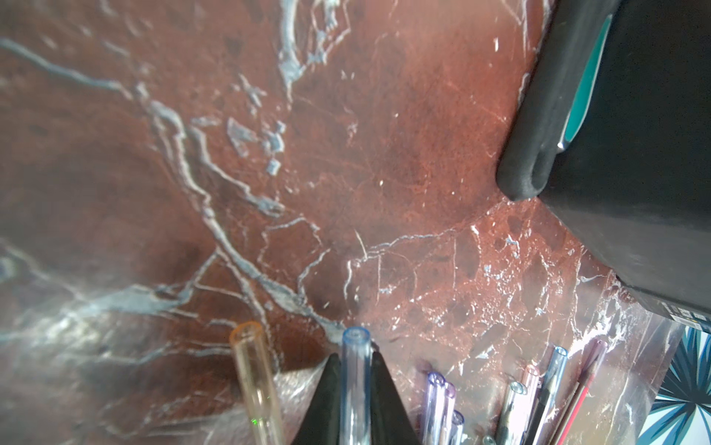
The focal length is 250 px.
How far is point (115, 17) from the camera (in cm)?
5.5
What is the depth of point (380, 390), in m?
0.074
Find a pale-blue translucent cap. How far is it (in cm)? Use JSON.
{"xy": [355, 378], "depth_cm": 9.3}
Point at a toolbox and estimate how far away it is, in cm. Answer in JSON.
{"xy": [635, 172], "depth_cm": 11.2}
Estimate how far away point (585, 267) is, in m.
0.208
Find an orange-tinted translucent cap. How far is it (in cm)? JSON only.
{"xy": [252, 378], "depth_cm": 8.2}
